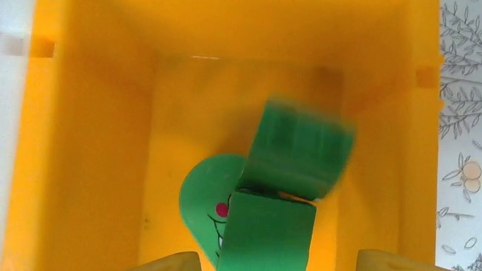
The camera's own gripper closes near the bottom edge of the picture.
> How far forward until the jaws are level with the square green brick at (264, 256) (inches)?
0.7 inches.
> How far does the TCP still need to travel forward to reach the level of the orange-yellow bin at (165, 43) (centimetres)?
9.0 centimetres.
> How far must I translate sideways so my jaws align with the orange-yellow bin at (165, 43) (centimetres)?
Left by 5.1 centimetres.
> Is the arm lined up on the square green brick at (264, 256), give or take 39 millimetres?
Yes.
